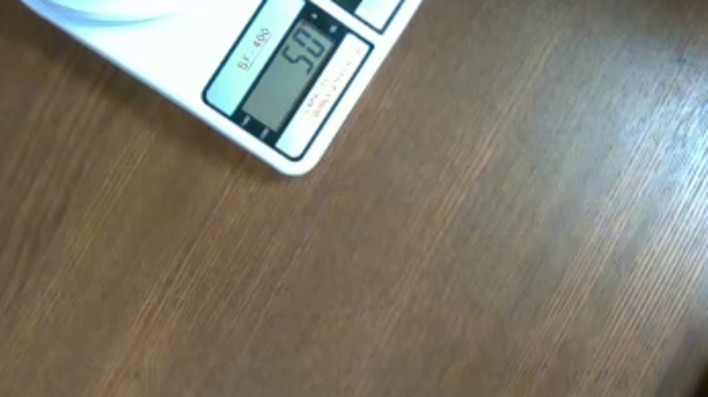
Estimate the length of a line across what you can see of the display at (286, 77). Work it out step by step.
Actual span ≈ 5.0 cm
Edge pixels: (259, 119), (318, 30)
Span in pixels = √((318 − 259)² + (119 − 30)²) = 107 px
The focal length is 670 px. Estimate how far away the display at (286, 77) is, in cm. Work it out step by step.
Distance = focal length × actual span ÷ span in pixels = 670 × 5.0 ÷ 107 = 31.3 cm
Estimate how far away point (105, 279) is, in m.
0.32
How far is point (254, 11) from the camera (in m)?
0.31
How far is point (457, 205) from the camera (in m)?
0.33
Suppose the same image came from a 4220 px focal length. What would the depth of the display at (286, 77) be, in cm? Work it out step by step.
Distance = focal length × actual span ÷ span in pixels = 4220 × 5.0 ÷ 107 = 197.2 cm
